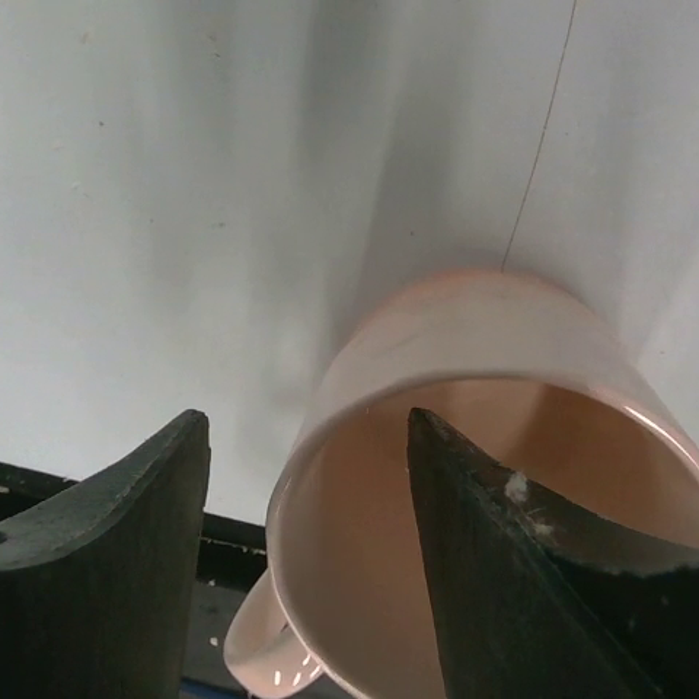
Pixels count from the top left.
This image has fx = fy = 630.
Query: Numbering them 1 and 2 from the left in this photo, which gets number 1, the cup near (484, 348) or the handle near (273, 666)?
Result: the handle
Query: Scanning the image from left to right, is the handle near (273, 666) passed before the cup near (484, 348)?
Result: yes
